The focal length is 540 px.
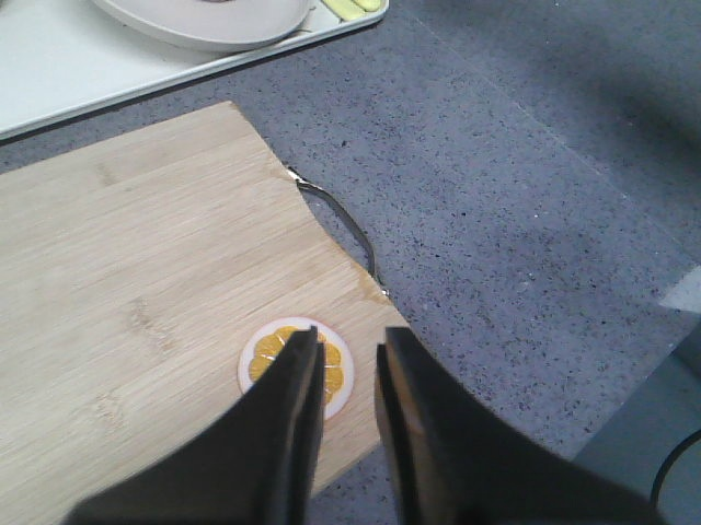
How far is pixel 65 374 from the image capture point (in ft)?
0.840

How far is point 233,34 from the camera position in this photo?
433 millimetres

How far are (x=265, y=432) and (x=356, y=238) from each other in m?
0.267

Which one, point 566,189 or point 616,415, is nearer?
point 616,415

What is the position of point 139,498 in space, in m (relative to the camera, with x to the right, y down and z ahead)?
(-0.024, 0.029, 0.060)

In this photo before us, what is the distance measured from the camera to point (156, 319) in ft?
0.911

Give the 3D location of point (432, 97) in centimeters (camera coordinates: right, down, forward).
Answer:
(6.5, -11.4, 43.5)

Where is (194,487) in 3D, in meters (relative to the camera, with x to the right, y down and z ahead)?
(-0.018, 0.029, 0.063)

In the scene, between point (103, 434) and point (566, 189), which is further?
point (566, 189)

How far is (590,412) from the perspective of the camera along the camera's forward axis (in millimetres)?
306

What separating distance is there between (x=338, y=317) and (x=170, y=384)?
3.60 inches

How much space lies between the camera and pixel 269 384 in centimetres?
9.4

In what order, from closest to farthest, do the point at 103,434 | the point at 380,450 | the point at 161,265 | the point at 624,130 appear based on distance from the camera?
the point at 103,434
the point at 380,450
the point at 161,265
the point at 624,130

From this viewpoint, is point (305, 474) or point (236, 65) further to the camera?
point (236, 65)

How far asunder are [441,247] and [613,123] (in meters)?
0.217

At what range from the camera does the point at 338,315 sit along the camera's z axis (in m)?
0.295

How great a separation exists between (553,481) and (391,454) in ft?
0.147

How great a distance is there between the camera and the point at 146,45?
0.409 meters

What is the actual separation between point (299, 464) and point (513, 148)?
0.372m

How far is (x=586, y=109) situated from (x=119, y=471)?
42.9 cm

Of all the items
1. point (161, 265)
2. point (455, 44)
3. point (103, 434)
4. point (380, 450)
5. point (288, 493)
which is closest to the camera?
point (288, 493)

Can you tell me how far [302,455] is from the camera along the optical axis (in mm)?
91

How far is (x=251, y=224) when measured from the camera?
319mm
